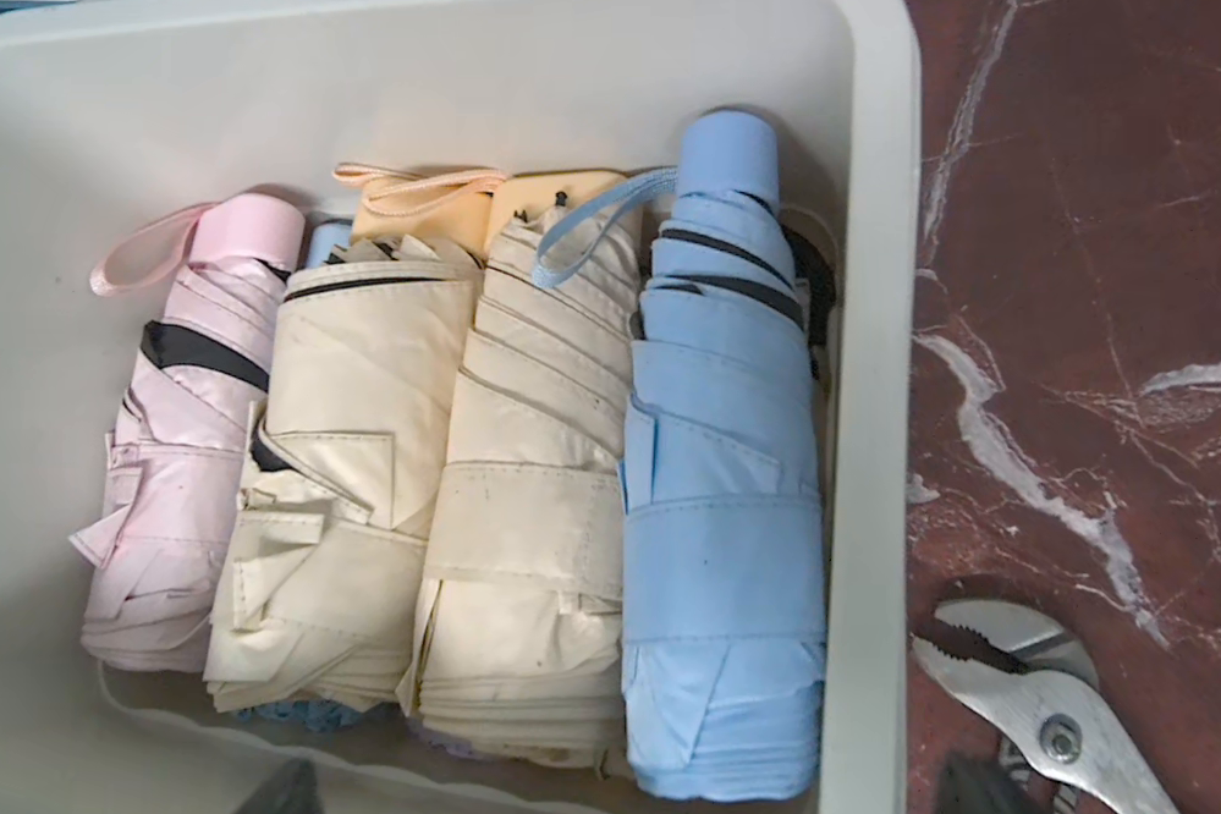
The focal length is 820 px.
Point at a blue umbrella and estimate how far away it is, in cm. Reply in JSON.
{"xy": [720, 471], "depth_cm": 18.6}
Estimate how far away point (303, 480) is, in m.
0.239
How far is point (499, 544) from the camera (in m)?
0.223
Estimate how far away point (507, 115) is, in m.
0.253
